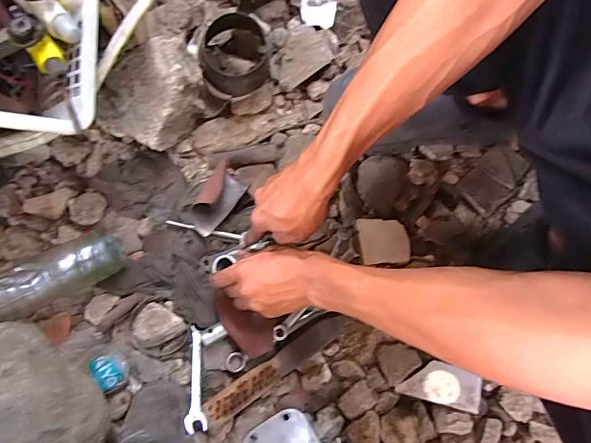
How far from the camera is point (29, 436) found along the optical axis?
345 millimetres

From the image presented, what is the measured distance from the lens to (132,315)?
554mm

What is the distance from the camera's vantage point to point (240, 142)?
62.8 cm

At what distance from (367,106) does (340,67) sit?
0.346 meters

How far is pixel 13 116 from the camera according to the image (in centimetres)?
39.0

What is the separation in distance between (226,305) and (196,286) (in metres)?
0.050

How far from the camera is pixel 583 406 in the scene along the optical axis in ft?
0.773

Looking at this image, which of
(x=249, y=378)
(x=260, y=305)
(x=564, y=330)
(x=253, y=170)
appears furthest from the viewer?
(x=253, y=170)

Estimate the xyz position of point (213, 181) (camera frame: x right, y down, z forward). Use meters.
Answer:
(-0.111, -0.053, 0.553)

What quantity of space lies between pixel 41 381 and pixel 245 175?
0.372 metres

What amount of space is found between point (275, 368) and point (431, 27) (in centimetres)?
41.2

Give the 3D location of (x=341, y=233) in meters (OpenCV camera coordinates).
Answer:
(0.062, 0.017, 0.600)

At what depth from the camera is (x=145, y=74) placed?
0.562 meters

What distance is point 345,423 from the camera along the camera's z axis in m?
0.544

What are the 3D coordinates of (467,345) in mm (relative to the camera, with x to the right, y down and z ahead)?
(106, 78, 272)

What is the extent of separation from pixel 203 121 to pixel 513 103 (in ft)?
1.387

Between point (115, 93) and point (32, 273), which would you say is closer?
point (32, 273)

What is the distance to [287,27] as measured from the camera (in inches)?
26.53

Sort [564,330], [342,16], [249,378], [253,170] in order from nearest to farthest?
[564,330], [249,378], [253,170], [342,16]

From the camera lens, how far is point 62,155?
0.587m

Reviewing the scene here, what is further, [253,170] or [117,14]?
[253,170]

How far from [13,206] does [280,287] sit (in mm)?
427
